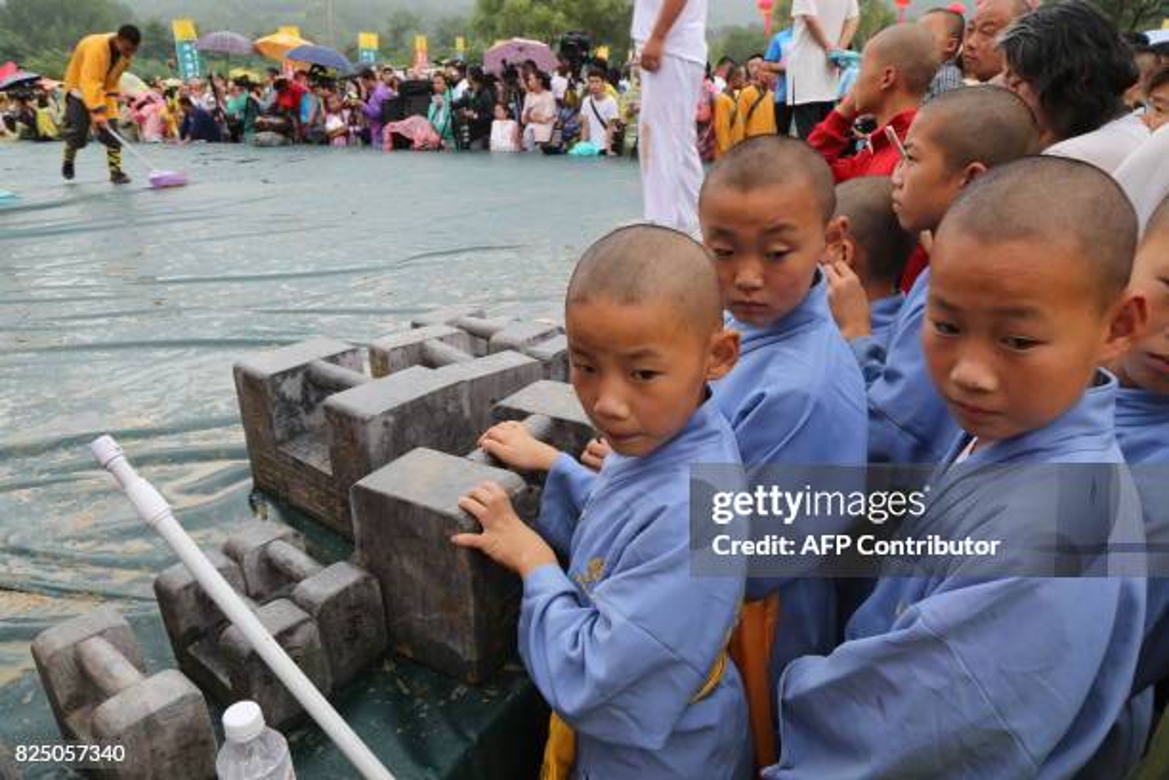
Where along the depth axis is the white trousers, counting from the camera (centimeters)?
394 cm

